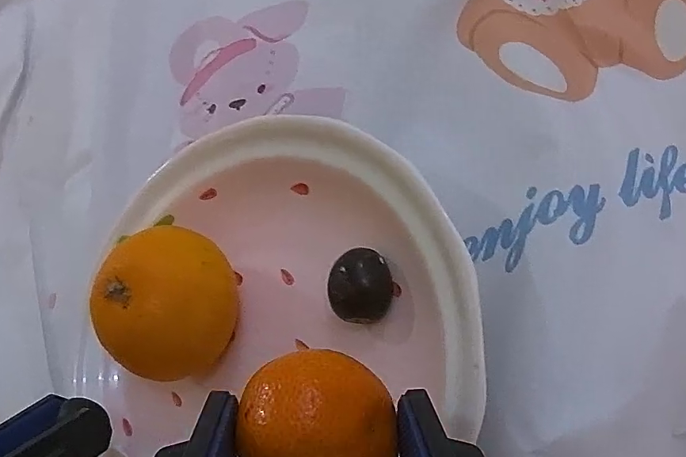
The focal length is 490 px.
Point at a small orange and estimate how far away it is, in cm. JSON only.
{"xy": [162, 291], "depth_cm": 17.3}
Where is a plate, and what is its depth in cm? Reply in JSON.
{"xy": [286, 191], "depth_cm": 20.1}
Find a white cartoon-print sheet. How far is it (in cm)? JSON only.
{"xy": [655, 9], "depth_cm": 13.2}
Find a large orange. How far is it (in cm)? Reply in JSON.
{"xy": [317, 441], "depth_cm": 10.1}
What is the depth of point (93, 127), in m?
0.28
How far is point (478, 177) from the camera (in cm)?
16.0
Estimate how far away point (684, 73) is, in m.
0.13
